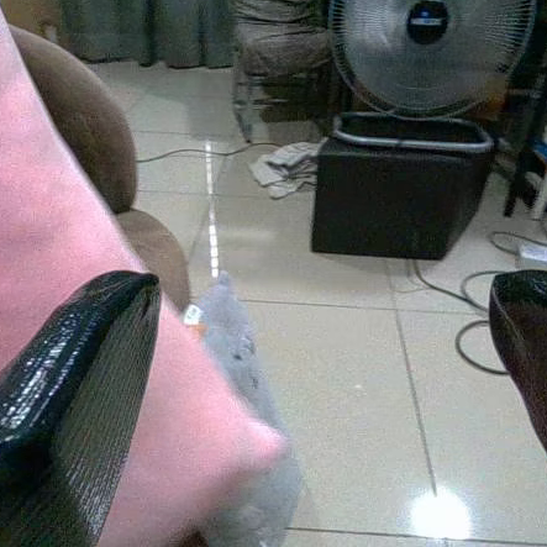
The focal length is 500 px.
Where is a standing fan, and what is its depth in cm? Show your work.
Position in the image: (430, 29)
Endpoints: (332, 36), (527, 36)
Apparent size = 527 - 332 = 195 px
True size ~ 43.2 cm
Distance from the camera = focal length * true size / apparent size = 500 * 43.2 / 195 = 110.8 cm
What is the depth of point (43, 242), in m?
0.25
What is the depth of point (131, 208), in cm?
89.2
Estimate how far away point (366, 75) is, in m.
1.21
